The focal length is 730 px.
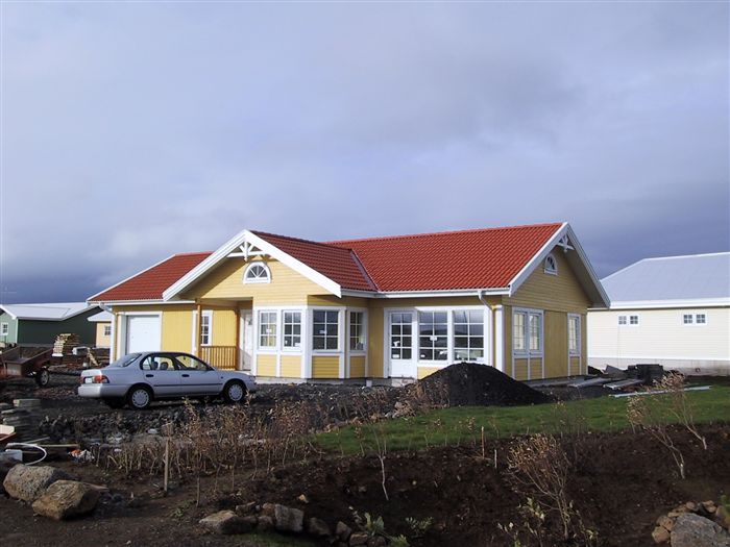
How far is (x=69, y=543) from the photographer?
6426 millimetres

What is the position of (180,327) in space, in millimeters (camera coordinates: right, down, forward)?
(-7036, 2073, 27984)

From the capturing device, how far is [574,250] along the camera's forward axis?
25.4m

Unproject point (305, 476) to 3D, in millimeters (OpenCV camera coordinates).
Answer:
(-680, 2305, 8297)

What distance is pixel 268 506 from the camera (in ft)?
23.2

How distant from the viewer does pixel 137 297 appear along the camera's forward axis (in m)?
28.7

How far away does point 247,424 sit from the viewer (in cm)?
1038

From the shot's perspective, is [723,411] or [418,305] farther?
[418,305]

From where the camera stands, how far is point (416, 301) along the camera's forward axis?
22844 millimetres

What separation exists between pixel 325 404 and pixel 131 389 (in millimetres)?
4697

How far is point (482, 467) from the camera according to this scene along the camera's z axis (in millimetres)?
8906

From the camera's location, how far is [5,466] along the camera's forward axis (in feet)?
28.3

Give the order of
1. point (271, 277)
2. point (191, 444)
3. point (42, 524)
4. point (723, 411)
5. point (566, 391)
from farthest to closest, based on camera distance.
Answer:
point (271, 277) → point (566, 391) → point (723, 411) → point (191, 444) → point (42, 524)

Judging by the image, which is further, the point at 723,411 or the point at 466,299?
the point at 466,299

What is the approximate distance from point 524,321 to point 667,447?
1379cm

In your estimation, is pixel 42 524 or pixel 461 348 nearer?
pixel 42 524

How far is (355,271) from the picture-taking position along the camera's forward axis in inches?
969

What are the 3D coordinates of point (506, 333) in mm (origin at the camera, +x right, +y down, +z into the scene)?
(4171, 1785, 21609)

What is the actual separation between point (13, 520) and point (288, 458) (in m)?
3.42

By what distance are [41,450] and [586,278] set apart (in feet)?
69.0

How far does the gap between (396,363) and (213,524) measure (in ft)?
54.4

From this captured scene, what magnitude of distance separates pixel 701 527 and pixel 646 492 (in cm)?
105

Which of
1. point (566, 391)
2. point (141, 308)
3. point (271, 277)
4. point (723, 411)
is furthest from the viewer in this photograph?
point (141, 308)
